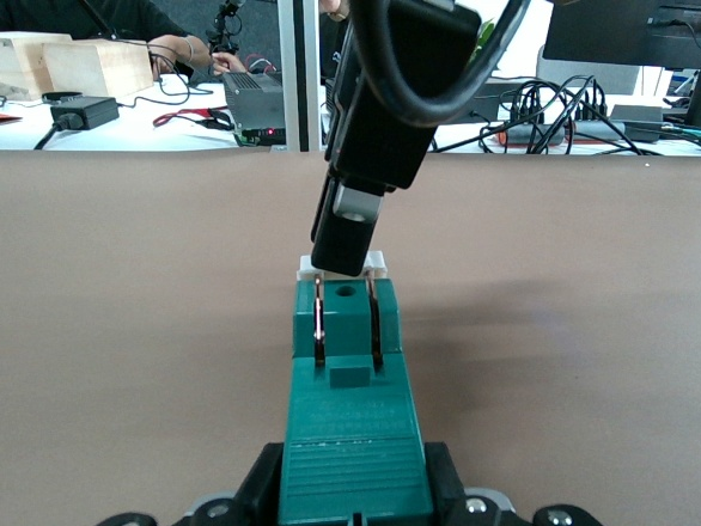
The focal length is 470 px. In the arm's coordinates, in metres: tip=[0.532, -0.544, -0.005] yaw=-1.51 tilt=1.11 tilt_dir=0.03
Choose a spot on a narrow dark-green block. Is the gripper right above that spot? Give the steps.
Narrow dark-green block: pixel (354, 413)
Going straight down, the gripper lands at: (357, 467)
Error right in the image: about -0.001 m
Error up in the image: about -0.001 m
Image right, in the arm's axes = (cos(yaw), sin(yaw)) = (cos(-1.51), sin(-1.51)) = (0.061, -0.998)
Image up, in the arm's axes = (-sin(yaw), cos(yaw)) = (0.998, 0.061)
Move = error right * image right + error up * image up = -0.001 * (0.061, -0.998) + (-0.001) * (0.998, 0.061) = (-0.001, 0.001) m
Goal = tip + move = (0.532, -0.544) + (-0.001, 0.001) = (0.531, -0.543) m
Distance to move = sqrt((-0.001)^2 + 0.001^2) = 0.001 m
Lined up (within 0.02 m)? 0.001 < 0.02, so yes
